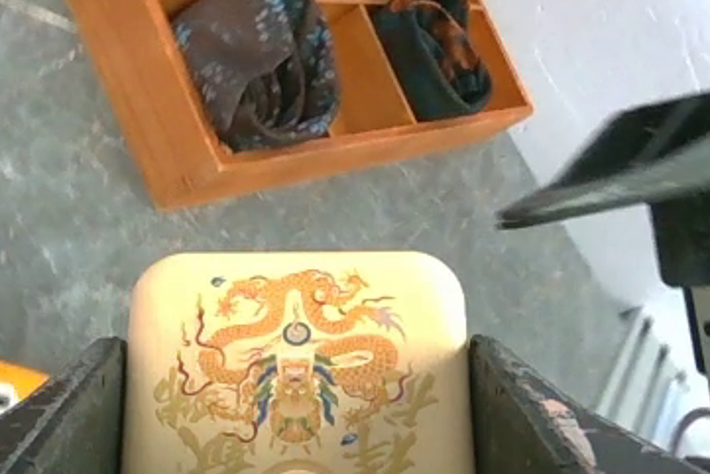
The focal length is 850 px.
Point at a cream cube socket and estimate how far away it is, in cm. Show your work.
Position in the image: (297, 408)
Edge pixels: (127, 429), (469, 426)
Apparent span = √((469 - 127)² + (429 - 426)²) = 342 px
Actual span ≈ 5.5 cm
Depth = focal length · actual span / apparent span = 850 · 5.5 / 342 = 13.7 cm
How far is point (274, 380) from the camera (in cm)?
13.6
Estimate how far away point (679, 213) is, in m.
0.268
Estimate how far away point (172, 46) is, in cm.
37.6
